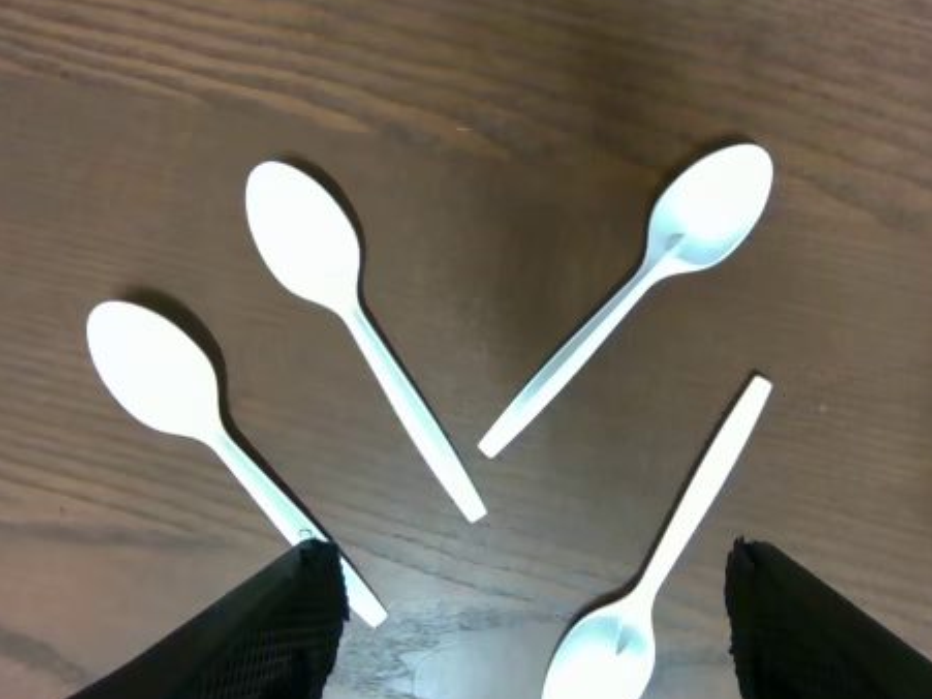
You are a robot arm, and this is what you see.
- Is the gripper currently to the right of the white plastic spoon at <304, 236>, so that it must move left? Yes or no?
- yes
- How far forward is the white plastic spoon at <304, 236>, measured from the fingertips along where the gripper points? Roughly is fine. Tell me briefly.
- The white plastic spoon at <304, 236> is 19 centimetres ahead.
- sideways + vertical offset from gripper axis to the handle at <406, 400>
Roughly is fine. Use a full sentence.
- It's 5 centimetres to the left and 7 centimetres down in the gripper's frame.
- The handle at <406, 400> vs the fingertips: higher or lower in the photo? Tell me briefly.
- The handle at <406, 400> is higher in the photo.
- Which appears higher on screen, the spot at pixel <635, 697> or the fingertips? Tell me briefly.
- In the image, the fingertips appear higher than the spot at pixel <635, 697>.
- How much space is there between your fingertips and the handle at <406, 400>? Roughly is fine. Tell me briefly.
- 19 centimetres, roughly.
